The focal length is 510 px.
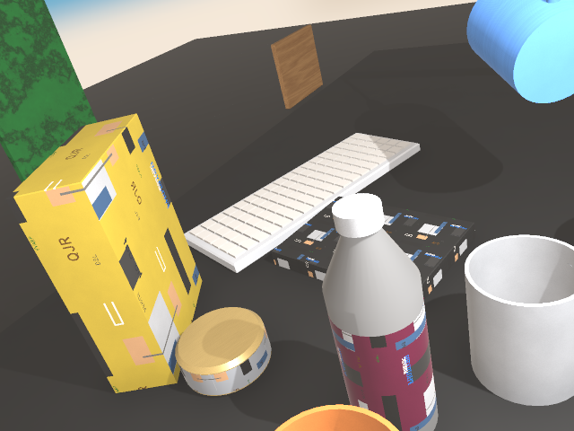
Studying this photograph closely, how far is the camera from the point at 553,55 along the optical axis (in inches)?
15.91

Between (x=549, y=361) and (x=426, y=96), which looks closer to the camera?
(x=549, y=361)

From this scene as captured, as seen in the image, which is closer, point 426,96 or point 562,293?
point 562,293

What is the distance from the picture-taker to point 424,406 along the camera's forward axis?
0.356m

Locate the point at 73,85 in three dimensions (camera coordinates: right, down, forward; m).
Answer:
(-0.845, -0.512, 2.014)

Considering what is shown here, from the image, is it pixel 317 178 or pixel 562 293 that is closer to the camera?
pixel 562 293

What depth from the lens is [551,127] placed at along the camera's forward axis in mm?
749

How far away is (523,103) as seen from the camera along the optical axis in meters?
0.847

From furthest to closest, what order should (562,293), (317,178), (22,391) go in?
1. (317,178)
2. (22,391)
3. (562,293)

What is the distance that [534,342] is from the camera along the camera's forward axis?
344mm

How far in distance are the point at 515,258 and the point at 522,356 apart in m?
0.083

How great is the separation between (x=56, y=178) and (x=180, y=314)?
0.637 feet

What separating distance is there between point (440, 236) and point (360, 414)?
0.313 meters

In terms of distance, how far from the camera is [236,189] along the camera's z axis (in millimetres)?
817

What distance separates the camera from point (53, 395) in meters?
0.501

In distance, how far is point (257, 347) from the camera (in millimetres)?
449

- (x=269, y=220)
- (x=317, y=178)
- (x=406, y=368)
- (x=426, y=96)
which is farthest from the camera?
(x=426, y=96)

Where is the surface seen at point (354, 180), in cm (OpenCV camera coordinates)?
(9.5, -5.0, 71.6)

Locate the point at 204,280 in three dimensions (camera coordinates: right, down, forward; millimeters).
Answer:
(-99, 78, 613)

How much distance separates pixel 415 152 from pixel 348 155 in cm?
10.2

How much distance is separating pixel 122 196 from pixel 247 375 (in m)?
0.190

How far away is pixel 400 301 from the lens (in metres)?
0.307

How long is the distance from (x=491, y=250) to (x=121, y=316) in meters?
0.310
